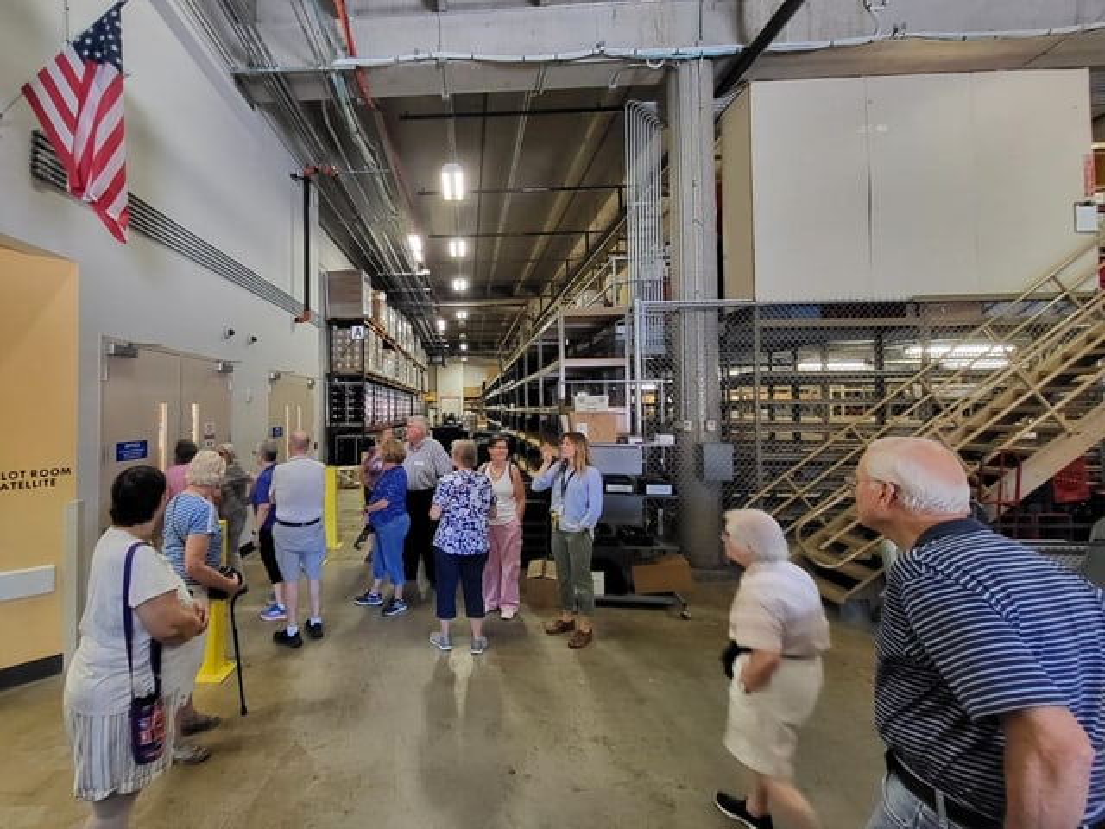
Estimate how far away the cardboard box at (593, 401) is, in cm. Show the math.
Opposite edges: (572, 401), (609, 401)
Physical size ~ 34.9 cm
Size in pixels = 609 - 572 = 37 px
Focal length ~ 520 px
Distance from the camera = focal length * physical size / size in pixels = 520 * 34.9 / 37 = 490.5 cm
